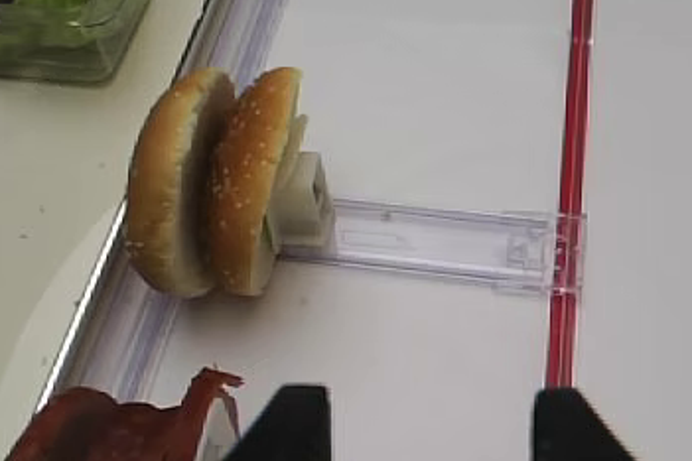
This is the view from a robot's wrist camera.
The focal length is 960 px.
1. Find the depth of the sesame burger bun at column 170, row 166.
Approximately 0.328 m.
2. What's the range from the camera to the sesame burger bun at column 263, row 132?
0.346 m, roughly.
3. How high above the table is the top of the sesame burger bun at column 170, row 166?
Its top is 0.092 m up.
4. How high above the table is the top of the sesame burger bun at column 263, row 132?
Its top is 0.081 m up.
